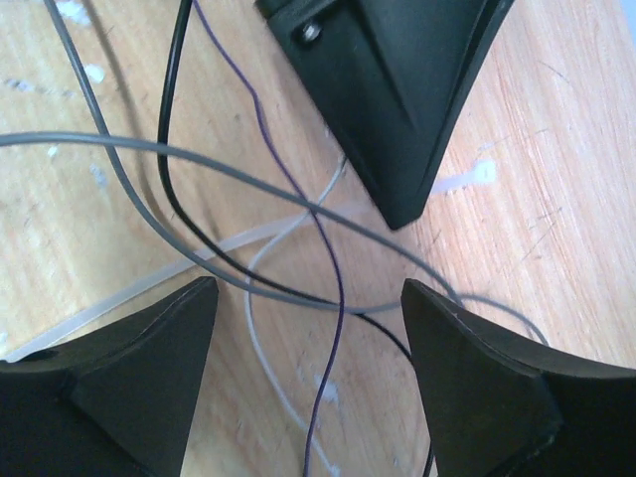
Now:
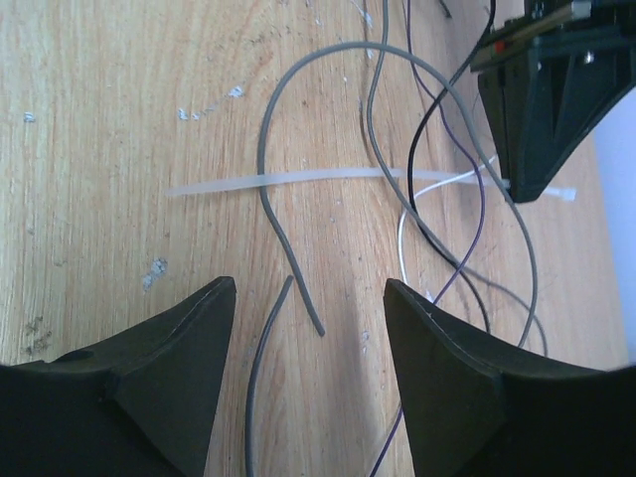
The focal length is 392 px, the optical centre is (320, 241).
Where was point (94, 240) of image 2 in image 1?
out of view
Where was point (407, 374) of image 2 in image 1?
on the gripper
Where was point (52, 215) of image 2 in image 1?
out of view
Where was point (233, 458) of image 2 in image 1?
out of view
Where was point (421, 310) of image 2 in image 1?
on the gripper
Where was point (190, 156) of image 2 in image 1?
out of view
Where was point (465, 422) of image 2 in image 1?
on the gripper
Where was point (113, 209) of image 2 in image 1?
out of view
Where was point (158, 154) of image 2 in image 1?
out of view
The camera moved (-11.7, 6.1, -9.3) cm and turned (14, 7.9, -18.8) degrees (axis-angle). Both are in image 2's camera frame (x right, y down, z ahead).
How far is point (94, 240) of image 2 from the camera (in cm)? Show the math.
In image 1: out of view, so can't triangulate
Depth ≈ 12.9 cm
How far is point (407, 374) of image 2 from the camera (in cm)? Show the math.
In image 1: it moves with the camera, so can't triangulate
Depth ≈ 11.5 cm
